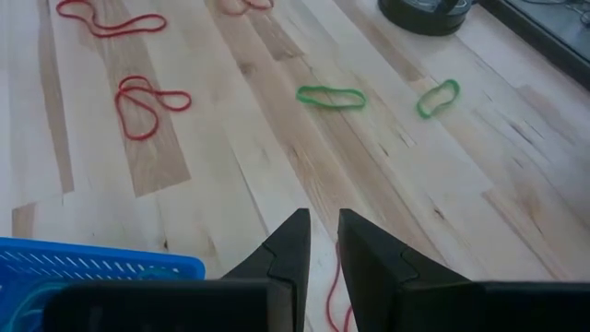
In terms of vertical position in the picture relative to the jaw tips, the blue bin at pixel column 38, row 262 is further down.
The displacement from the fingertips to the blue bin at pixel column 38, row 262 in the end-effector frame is 17.1 cm left, 6.4 cm down and 5.6 cm forward.
